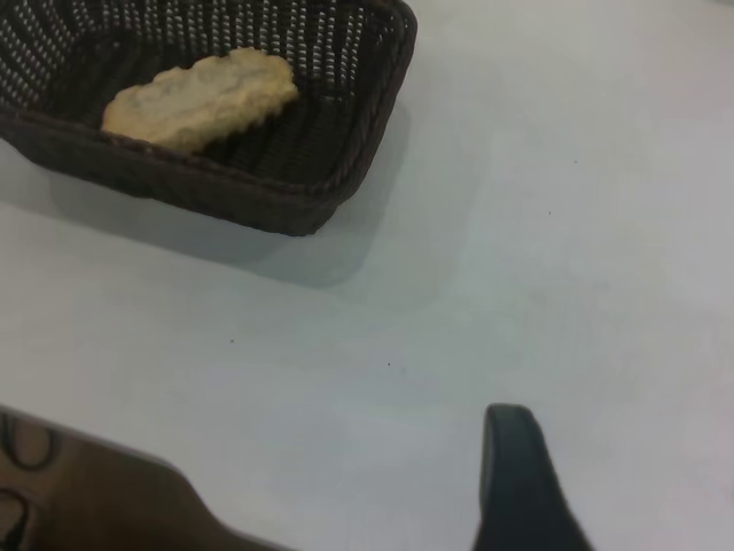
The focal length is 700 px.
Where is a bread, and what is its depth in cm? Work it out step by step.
Pixel: (201, 98)
Edges: (183, 69), (216, 140)
Size in the image = sqrt((216 - 183)^2 + (140 - 69)^2) = 78 px
Real size ≈ 6.1 cm
Depth = focal length * real size / size in the image = 700 * 6.1 / 78 = 54.7 cm
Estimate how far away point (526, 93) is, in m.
0.596
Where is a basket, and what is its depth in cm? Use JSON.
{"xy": [343, 171], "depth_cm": 42.3}
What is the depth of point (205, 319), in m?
0.479
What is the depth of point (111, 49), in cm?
59.0
